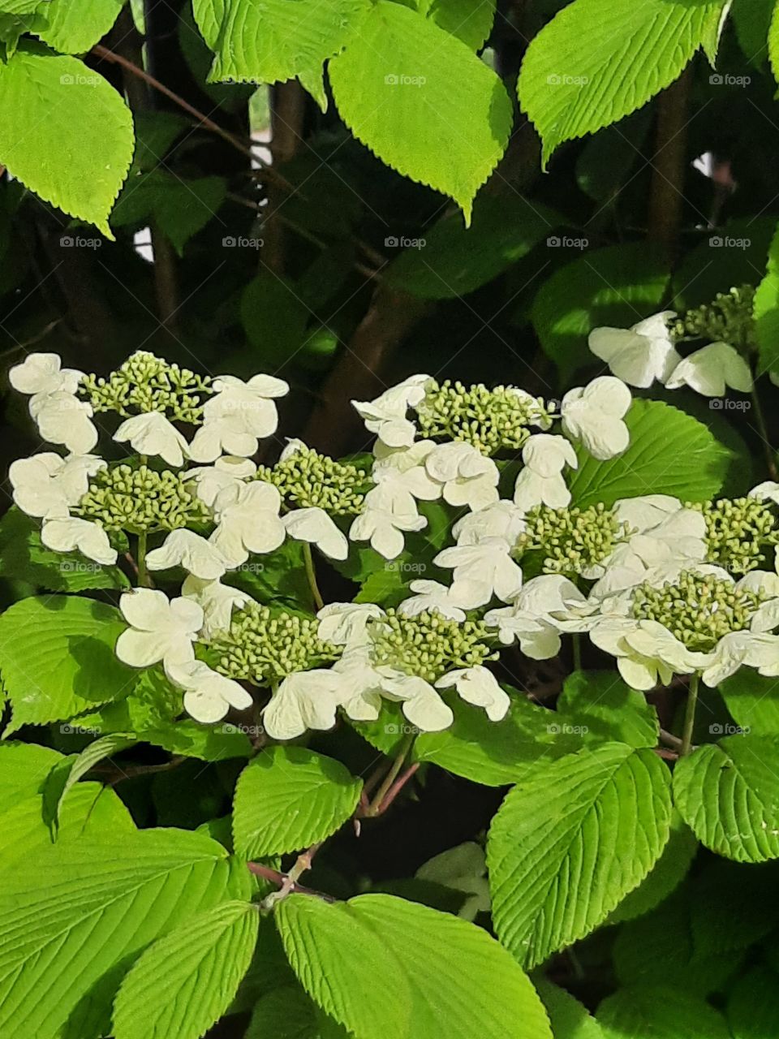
1. Determine whether the white sterile floret near [51, 482] is positioned at a distance of less than 10 inches from the camera.
(A) No (B) Yes
A
2. 10 inches — is the tiny green bud cluster near [481, 415] closer than that to the camera?
(A) Yes (B) No
B
3. Looking at this photo, is the viburnum flower near [638, 351] or the green leaf near [574, 845] farther from where the picture was taken?
(A) the green leaf (B) the viburnum flower
B
4. Camera distance of the flower stem near [690, 715]?
(A) 8.6 inches (B) 17.7 inches
B
5. Camera-to-surface at [772, 710] range?
(A) 4.2 inches (B) 2.0 inches (C) 18.2 inches (D) 8.8 inches
C
6. What's the distance from my viewpoint to the surface at [647, 17]?
(A) 11.6 inches (B) 25.5 inches (C) 17.2 inches (D) 7.8 inches
C
7. Measure the green leaf near [574, 845] to the flower stem near [690, 715], straight line.
(A) 2.2 inches (B) 0.3 inches (C) 1.2 inches (D) 0.6 inches
A
